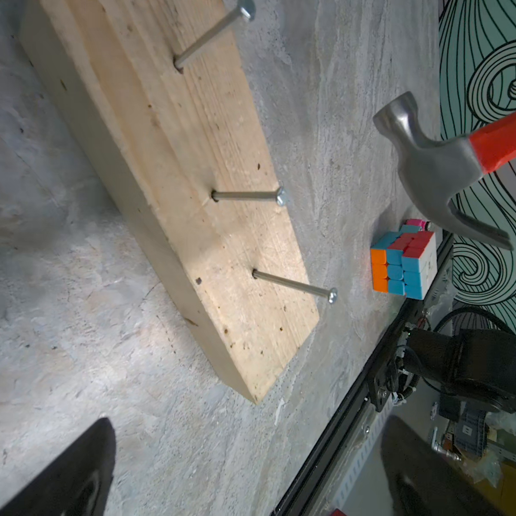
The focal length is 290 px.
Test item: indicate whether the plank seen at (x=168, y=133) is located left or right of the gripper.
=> Left, judging by the image.
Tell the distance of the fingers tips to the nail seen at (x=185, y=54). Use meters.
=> Around 0.133 m to the nail seen at (x=185, y=54).
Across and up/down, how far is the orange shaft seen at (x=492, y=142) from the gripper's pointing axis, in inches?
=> To line the gripper up with the orange shaft seen at (x=492, y=142) in its own frame, it should move 4.8 in to the right and 2.9 in up.
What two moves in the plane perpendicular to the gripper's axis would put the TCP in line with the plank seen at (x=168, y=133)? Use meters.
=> To center the plank seen at (x=168, y=133) on the tool axis, the gripper moves 0.033 m to the left and 0.079 m up.
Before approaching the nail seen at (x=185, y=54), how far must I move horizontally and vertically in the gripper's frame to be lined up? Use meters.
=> In the gripper frame, pointing the fingers straight at the nail seen at (x=185, y=54) calls for a shift of 0.025 m to the left and 0.106 m up.
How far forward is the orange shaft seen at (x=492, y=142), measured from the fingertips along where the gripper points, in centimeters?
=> The orange shaft seen at (x=492, y=142) is 9.2 cm ahead.
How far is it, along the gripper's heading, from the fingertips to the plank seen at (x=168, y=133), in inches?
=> 2.8 in from the fingertips.
